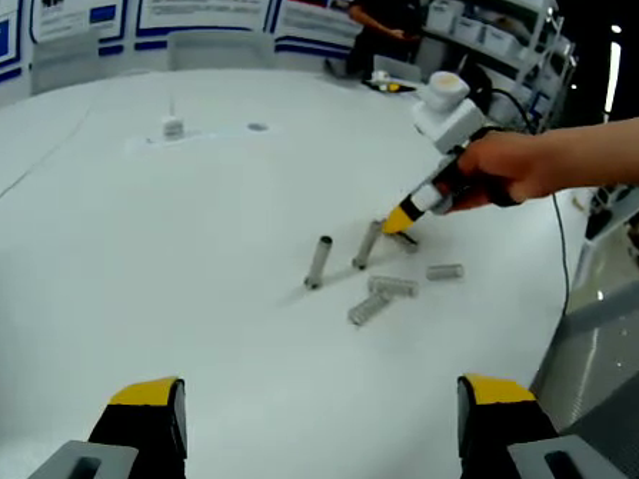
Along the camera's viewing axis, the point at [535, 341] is 0.291 m out.
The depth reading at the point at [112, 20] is 1.167 m.
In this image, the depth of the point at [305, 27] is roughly 2.007 m.
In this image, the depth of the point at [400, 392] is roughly 0.220 m.
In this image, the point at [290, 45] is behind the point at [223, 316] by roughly 1.824 m.
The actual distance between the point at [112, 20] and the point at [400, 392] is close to 2.217 m.
